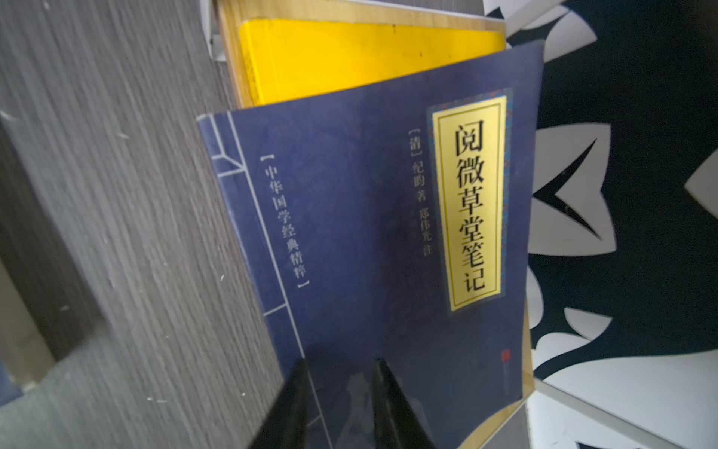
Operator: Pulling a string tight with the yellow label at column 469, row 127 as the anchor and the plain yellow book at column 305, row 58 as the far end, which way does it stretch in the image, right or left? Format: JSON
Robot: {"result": "left"}
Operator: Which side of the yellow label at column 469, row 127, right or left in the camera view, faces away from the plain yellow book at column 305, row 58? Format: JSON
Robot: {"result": "right"}
